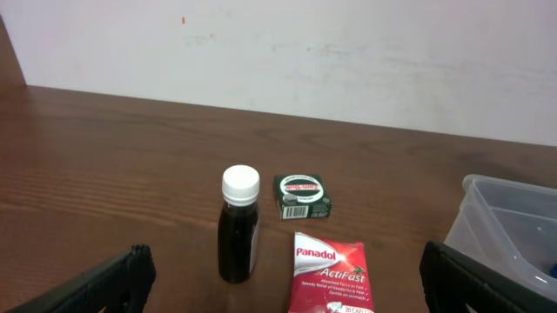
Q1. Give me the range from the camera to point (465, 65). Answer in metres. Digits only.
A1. 0.534

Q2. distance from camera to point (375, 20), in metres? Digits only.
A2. 0.502

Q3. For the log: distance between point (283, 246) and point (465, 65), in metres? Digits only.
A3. 0.496

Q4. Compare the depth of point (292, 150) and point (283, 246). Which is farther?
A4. point (292, 150)

